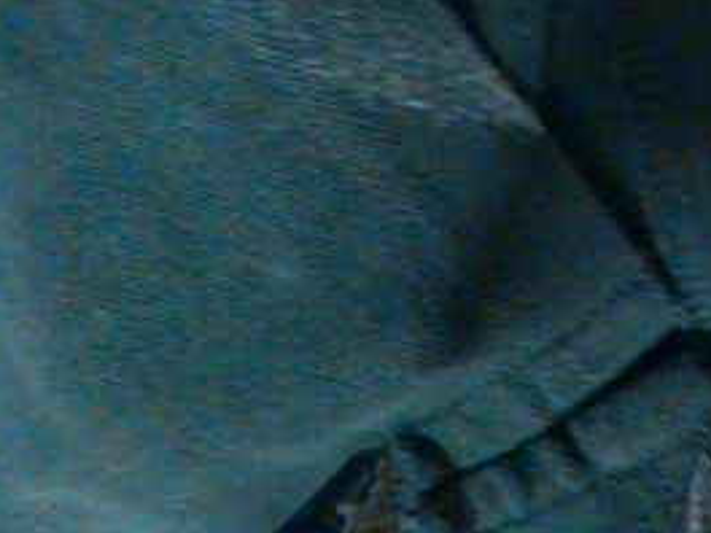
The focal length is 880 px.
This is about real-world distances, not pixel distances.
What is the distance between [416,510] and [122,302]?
5.0 centimetres

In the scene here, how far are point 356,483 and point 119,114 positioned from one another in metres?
0.063

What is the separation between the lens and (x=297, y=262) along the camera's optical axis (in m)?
0.120

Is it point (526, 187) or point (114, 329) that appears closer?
point (526, 187)

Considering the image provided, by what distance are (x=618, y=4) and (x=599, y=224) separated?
28 millimetres

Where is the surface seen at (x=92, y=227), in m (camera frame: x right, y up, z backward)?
(-0.035, 0.006, -0.129)

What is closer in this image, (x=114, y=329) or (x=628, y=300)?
(x=628, y=300)

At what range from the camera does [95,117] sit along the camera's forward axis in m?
0.124

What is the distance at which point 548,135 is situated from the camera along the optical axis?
0.109 meters

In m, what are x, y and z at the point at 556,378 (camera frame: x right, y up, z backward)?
(0.027, -0.015, -0.117)

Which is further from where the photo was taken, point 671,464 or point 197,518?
point 197,518

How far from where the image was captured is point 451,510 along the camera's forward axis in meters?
0.127

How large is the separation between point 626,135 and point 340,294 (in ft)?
0.140

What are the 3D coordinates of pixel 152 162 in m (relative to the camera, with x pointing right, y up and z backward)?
(-0.026, 0.014, -0.123)

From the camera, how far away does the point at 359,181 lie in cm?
11.5

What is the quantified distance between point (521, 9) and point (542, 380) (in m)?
0.049

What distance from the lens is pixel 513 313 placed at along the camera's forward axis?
0.374ft

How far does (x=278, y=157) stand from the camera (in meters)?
0.117

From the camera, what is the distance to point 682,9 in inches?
3.85

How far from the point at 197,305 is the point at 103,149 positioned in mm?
24

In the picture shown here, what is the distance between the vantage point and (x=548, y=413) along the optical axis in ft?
0.390
